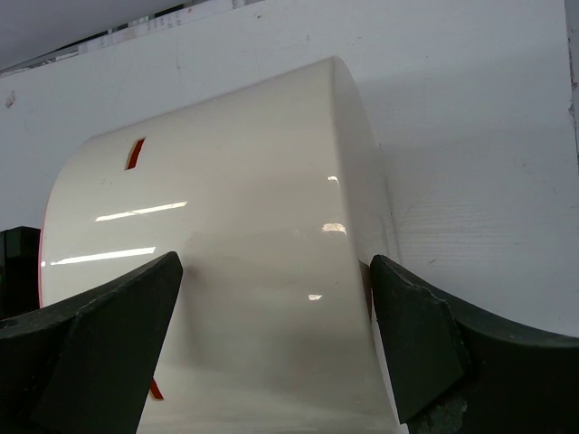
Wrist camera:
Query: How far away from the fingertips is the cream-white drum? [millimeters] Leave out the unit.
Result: 35
